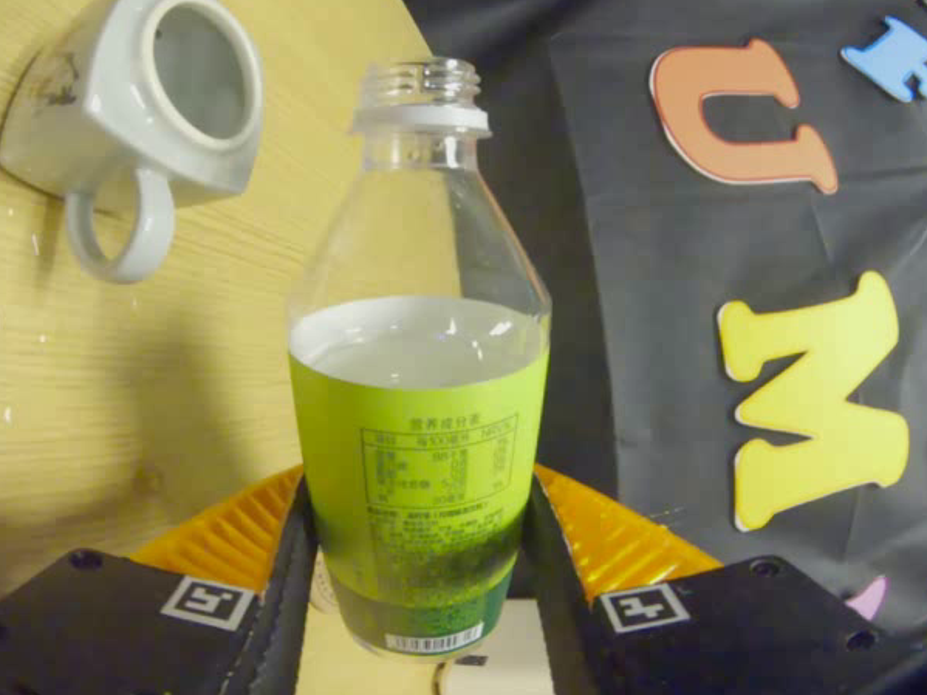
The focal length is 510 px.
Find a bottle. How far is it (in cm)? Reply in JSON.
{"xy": [417, 299], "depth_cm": 9.5}
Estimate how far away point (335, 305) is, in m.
0.10
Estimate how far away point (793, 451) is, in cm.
48.4
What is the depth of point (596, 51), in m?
0.62
